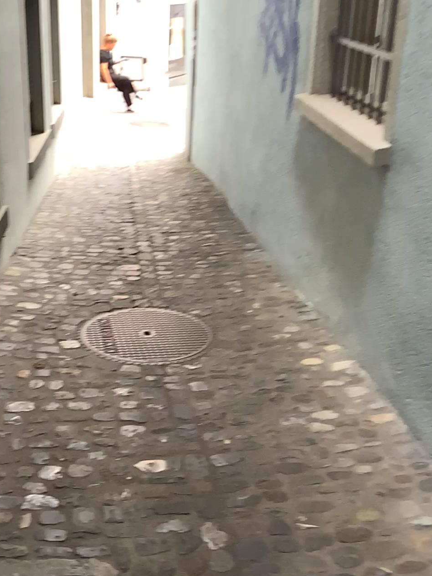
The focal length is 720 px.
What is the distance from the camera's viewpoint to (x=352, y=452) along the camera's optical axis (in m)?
2.76

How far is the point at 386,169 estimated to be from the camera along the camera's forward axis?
3100 millimetres

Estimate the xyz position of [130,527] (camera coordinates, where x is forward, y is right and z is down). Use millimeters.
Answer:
(2332, -271, 760)

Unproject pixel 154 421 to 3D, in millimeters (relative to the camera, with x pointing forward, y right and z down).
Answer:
(2953, -248, 541)

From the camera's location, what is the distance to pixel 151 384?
128 inches

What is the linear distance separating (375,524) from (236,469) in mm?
526

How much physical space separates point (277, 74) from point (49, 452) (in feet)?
10.1

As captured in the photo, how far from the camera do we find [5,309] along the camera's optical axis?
3.86m

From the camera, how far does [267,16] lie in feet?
16.1

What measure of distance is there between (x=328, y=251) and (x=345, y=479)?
153 centimetres

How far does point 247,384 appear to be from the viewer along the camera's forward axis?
3279 millimetres

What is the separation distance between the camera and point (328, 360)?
11.4 ft

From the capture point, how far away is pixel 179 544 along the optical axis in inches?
89.6

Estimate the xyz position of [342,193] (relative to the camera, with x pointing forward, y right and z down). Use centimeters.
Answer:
(366, 63, -48)

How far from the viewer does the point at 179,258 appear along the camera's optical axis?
4.86 metres
